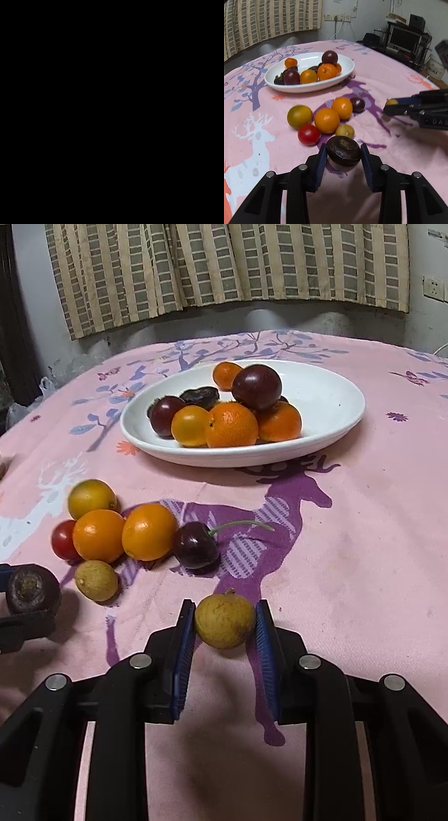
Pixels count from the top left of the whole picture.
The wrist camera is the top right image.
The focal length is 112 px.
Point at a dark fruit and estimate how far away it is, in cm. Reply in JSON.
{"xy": [343, 151], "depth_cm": 10.4}
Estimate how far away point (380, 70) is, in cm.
33.6
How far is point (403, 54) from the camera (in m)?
0.891
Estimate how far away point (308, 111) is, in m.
0.164
